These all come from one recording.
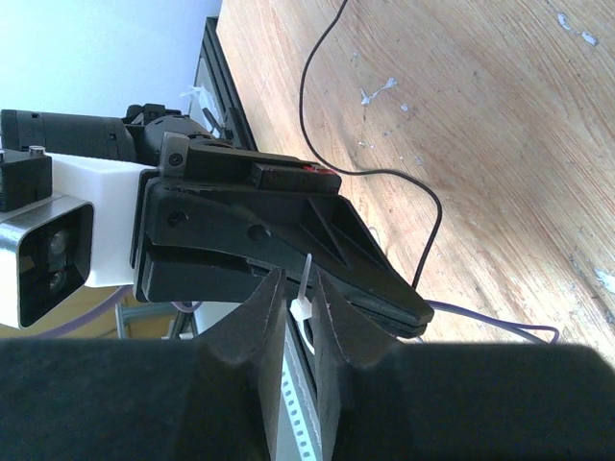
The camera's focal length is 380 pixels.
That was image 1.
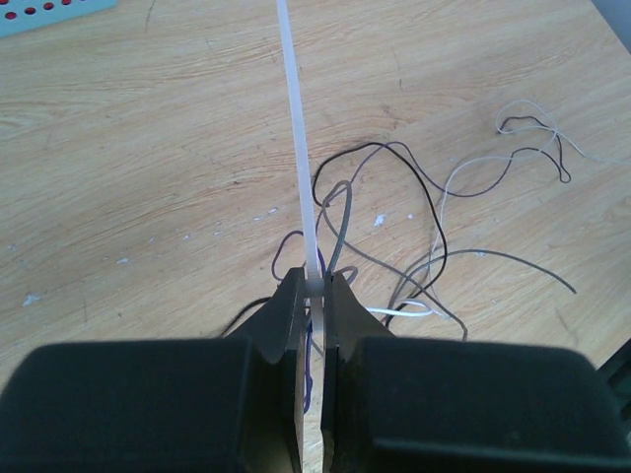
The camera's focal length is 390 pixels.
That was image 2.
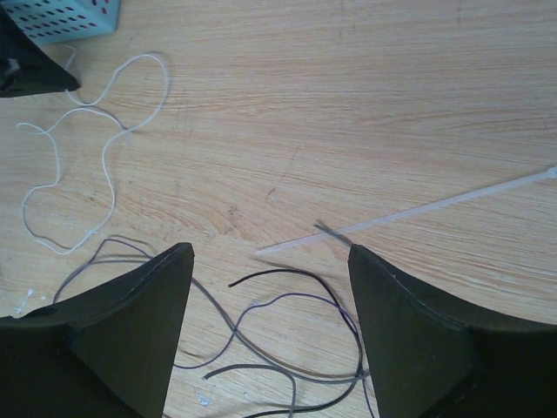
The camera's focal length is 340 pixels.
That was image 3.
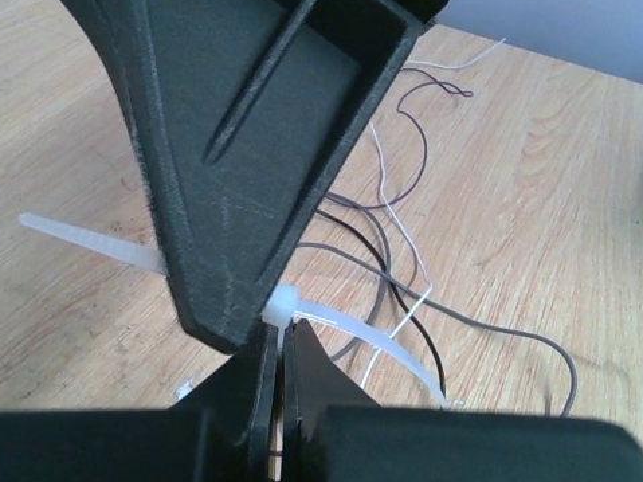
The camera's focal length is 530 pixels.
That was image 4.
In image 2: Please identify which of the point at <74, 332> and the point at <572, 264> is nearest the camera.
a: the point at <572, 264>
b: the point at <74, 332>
b
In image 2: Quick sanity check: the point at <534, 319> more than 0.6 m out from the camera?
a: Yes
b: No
b
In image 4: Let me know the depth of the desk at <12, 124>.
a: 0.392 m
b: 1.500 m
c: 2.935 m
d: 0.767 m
a
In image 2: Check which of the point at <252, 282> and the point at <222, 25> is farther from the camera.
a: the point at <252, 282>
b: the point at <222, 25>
b
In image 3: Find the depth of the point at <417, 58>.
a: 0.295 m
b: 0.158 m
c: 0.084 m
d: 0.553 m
a
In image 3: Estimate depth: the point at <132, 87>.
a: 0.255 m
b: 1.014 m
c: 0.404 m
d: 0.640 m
c
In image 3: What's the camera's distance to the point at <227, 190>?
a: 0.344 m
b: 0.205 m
a
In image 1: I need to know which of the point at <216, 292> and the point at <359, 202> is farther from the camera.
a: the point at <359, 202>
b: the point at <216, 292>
a
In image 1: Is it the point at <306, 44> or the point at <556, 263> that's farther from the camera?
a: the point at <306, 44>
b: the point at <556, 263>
a
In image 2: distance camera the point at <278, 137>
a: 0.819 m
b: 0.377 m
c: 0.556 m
b
